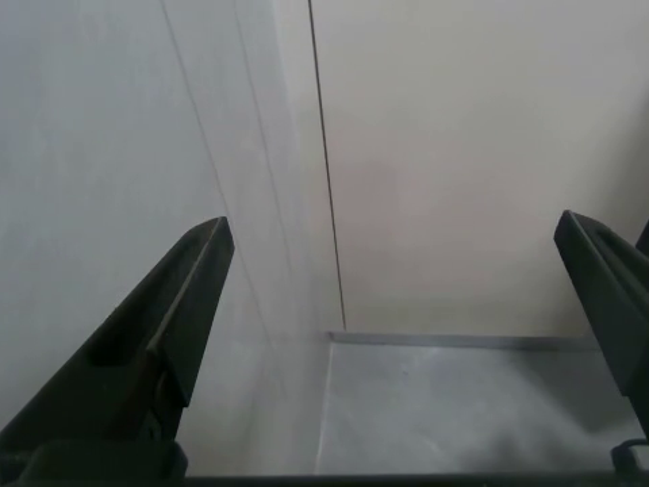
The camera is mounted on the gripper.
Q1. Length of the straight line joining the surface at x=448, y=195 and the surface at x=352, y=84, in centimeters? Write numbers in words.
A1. eighteen centimetres

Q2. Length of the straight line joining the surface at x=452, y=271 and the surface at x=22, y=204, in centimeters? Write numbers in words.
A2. fifty-five centimetres

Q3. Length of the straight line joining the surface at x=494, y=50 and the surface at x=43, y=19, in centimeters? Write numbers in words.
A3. thirty-seven centimetres

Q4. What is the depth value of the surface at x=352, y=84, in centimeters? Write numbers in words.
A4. forty-three centimetres

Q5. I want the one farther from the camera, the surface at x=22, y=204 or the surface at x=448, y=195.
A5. the surface at x=448, y=195

